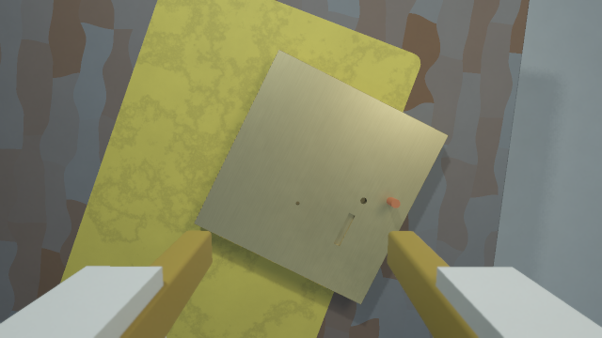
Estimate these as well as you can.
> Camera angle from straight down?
3°.
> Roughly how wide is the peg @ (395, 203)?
0.9 cm.
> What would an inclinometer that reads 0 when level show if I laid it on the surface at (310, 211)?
0°.
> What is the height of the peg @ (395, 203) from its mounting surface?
1.9 cm.
